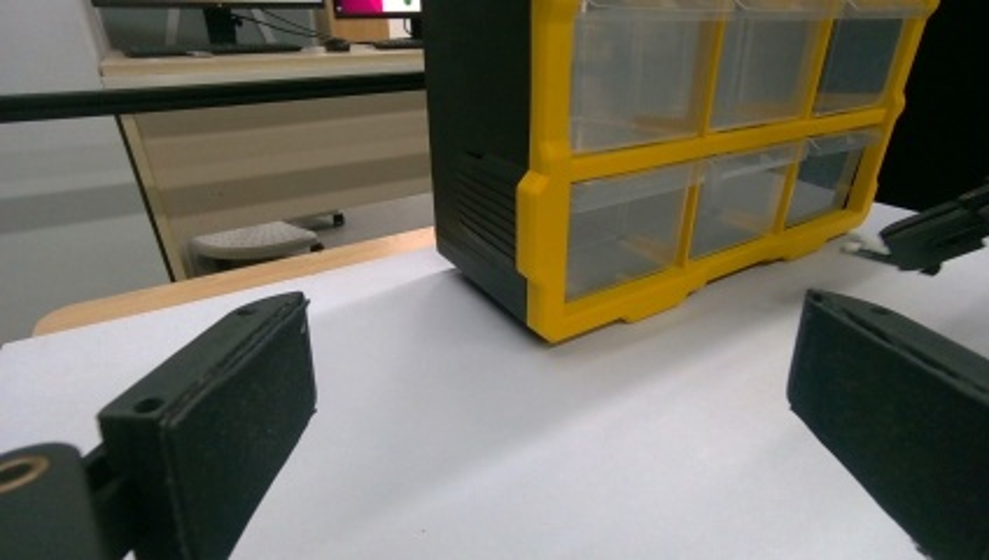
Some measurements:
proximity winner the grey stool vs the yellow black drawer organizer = the yellow black drawer organizer
